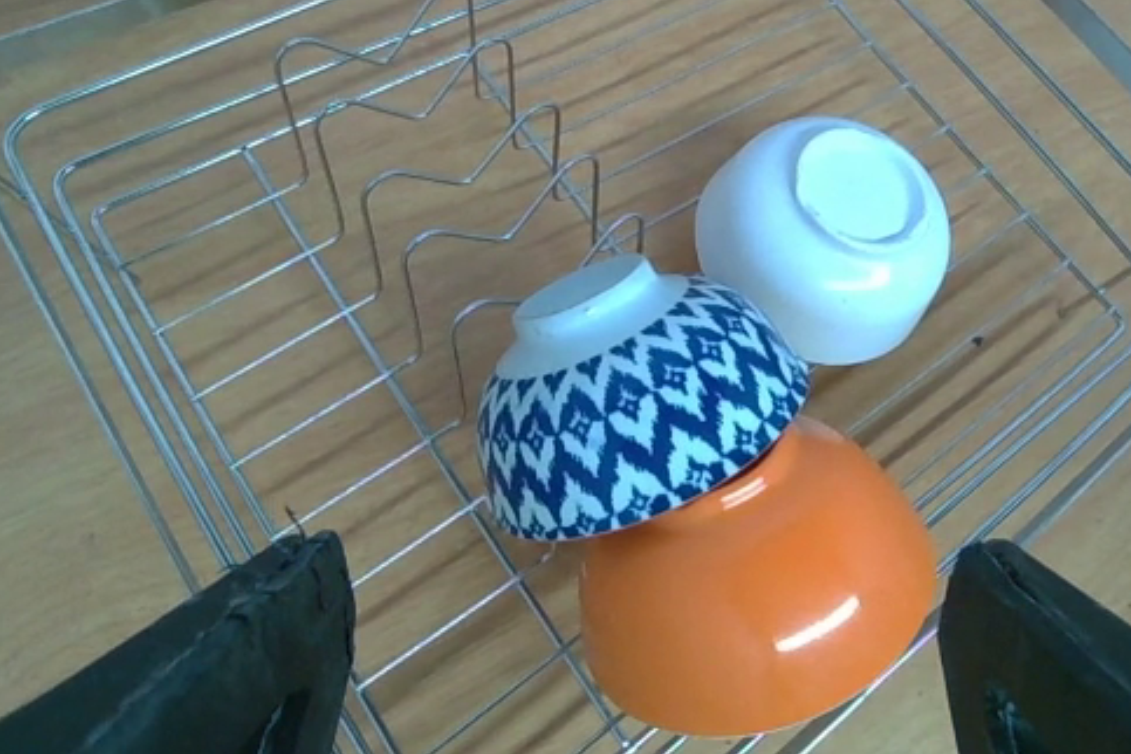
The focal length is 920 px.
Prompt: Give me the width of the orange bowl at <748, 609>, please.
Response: 63 mm.

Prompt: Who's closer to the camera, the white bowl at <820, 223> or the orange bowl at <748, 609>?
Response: The orange bowl.

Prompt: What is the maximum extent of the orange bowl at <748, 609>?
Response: 109 mm.

